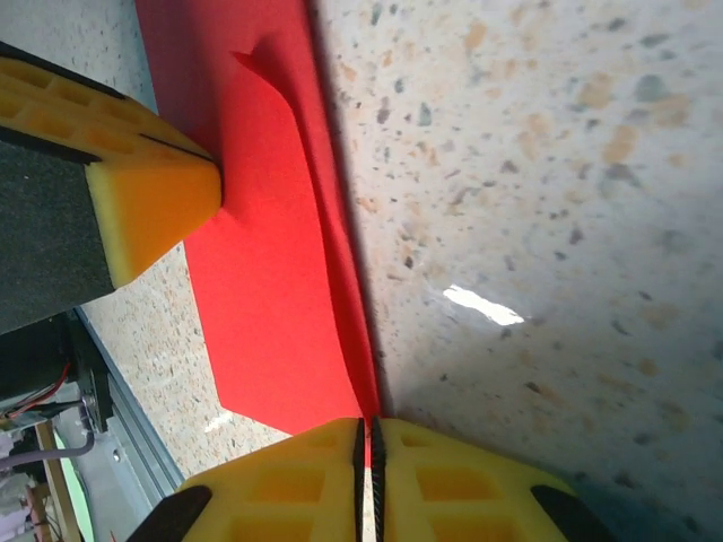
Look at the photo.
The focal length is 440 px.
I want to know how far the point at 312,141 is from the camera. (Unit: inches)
The depth is 3.7 in.

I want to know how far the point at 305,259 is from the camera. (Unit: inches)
The depth is 4.2 in.

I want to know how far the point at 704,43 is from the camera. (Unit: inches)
The depth is 1.8 in.

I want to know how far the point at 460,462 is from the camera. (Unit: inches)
The depth is 2.8 in.

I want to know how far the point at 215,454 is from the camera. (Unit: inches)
The depth is 7.3 in.

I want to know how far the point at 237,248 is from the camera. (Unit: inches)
The depth is 5.1 in.

